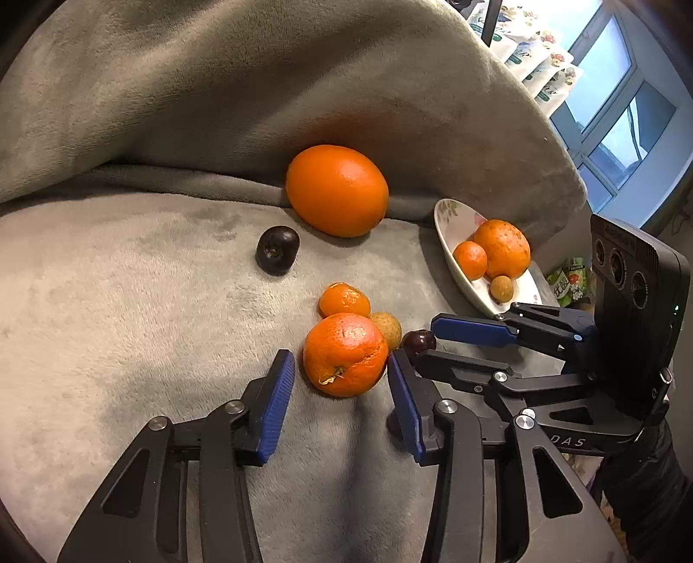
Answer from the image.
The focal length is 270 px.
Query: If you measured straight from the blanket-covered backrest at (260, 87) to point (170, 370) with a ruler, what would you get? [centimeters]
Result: approx. 15.9 cm
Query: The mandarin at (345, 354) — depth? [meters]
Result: approx. 0.111 m
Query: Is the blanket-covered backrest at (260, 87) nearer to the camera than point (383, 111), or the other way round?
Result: the blanket-covered backrest at (260, 87)
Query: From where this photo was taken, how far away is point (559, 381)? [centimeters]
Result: approx. 9.2 cm
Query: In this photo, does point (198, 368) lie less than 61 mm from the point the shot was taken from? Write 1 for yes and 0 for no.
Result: 0
